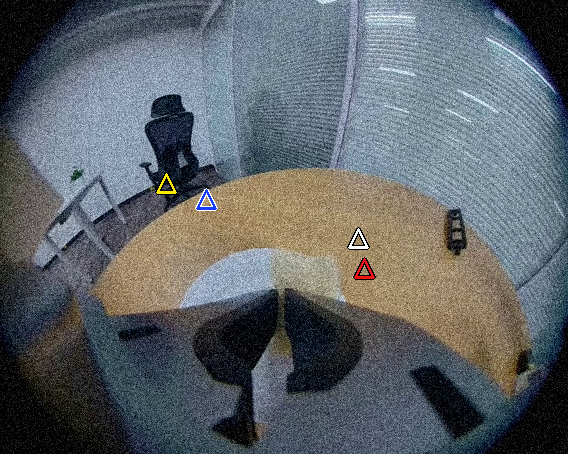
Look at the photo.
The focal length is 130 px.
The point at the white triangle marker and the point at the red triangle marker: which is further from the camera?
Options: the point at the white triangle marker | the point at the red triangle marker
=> the point at the white triangle marker
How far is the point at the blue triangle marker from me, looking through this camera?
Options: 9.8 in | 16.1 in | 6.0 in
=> 9.8 in
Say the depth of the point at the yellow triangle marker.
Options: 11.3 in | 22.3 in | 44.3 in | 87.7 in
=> 44.3 in
